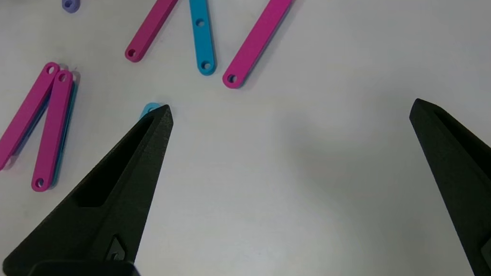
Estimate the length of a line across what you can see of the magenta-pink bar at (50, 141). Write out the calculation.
True size ≈ 12.9 cm
Edges: (40, 191), (66, 70)
Size in the image = √((66 - 40)² + (191 - 70)²) = 124 px
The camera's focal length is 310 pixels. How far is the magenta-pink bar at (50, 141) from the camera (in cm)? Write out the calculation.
Distance from the camera = focal length × true size / size in the image = 310 × 12.9 / 124 = 32.2 cm
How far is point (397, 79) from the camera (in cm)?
29.1
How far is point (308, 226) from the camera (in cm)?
27.0
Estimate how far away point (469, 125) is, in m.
0.272
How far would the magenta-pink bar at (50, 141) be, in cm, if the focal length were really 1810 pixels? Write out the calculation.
Distance from the camera = focal length × true size / size in the image = 1810 × 12.9 / 124 = 188.3 cm
